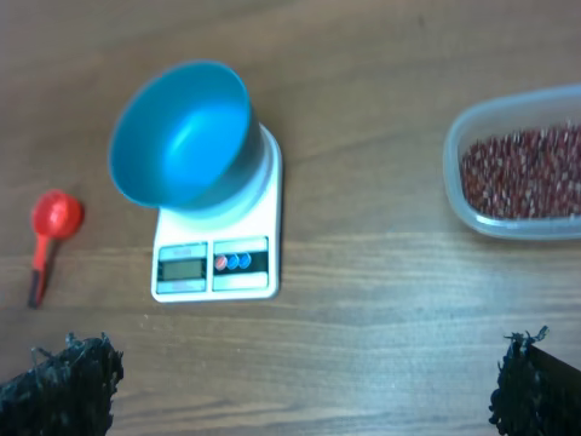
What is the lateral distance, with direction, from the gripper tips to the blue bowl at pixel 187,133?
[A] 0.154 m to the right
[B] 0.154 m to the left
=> B
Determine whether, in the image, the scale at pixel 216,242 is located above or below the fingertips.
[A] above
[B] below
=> A
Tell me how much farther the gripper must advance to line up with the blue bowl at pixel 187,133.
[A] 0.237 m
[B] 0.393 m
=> B
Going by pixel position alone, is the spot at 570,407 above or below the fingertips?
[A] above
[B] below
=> B
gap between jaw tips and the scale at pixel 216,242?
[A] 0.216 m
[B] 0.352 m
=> B
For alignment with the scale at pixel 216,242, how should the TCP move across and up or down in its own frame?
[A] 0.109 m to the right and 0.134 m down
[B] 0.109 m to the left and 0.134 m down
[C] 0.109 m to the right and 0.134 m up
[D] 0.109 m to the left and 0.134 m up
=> B
